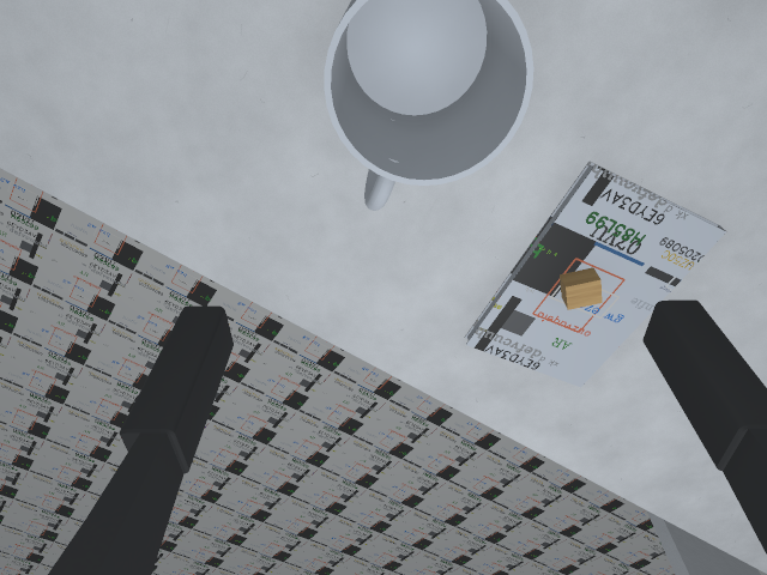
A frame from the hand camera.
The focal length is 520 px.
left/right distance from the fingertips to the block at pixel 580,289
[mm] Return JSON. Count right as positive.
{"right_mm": 132}

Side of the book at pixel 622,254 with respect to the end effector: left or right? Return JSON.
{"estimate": "right"}

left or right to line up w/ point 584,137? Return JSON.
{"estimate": "right"}

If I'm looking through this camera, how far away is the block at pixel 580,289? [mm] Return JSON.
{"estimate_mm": 390}

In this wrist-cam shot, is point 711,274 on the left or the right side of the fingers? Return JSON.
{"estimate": "right"}

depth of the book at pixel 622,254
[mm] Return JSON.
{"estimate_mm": 393}

